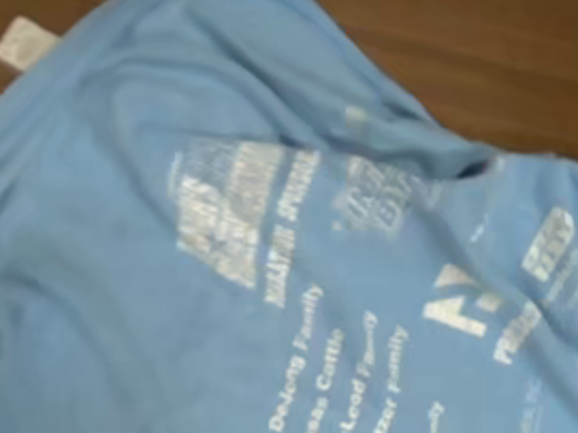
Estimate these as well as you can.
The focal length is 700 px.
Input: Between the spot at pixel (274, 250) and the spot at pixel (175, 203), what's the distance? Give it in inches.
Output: 2.4 inches
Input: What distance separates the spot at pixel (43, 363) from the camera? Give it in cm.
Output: 33.5 centimetres
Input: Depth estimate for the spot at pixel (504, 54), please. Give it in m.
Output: 0.464 metres
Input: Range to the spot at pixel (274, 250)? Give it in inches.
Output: 15.2 inches
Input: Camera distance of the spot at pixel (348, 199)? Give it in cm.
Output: 40.6 centimetres
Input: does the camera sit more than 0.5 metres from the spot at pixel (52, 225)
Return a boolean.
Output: False
